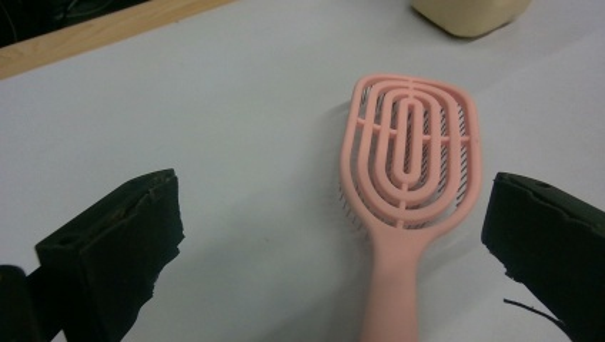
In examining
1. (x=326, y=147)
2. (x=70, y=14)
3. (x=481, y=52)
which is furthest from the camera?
(x=70, y=14)

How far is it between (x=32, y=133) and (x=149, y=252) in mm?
239

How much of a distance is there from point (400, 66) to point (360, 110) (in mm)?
94

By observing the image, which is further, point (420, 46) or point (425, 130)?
point (420, 46)

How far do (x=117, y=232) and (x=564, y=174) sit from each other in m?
0.24

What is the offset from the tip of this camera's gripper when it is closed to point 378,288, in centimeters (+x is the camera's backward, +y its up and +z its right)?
(-2.6, -4.5, 2.5)

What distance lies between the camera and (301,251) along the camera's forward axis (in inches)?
6.93

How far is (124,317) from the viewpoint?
65 mm

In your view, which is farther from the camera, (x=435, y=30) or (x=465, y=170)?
(x=435, y=30)

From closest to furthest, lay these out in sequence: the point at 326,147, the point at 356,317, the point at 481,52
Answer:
the point at 356,317 < the point at 326,147 < the point at 481,52

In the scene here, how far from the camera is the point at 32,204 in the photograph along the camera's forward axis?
0.20 meters

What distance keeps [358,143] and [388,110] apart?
0.097 feet

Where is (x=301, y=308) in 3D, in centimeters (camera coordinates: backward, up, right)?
(-16.0, -7.1, 0.0)

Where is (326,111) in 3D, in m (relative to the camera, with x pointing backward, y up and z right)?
(-0.231, 0.044, 0.017)

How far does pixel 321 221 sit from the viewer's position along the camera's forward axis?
7.27 inches

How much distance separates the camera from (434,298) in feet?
0.52

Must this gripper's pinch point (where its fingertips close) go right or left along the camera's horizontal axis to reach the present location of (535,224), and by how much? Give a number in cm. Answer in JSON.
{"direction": "right", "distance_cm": 4.6}

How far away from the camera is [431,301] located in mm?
158

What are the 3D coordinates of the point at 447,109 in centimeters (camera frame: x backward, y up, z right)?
(-18.4, 3.7, 8.6)

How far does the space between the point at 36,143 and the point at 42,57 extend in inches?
5.81

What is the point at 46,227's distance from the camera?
191 millimetres

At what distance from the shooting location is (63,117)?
24.2 centimetres

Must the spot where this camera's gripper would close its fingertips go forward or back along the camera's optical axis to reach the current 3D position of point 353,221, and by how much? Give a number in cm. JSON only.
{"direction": "forward", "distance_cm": 6.8}

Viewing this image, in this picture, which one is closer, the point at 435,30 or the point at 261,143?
the point at 261,143

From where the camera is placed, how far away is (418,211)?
0.15 meters

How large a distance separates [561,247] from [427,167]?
101 mm

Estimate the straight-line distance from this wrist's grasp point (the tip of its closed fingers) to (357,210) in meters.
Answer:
0.05
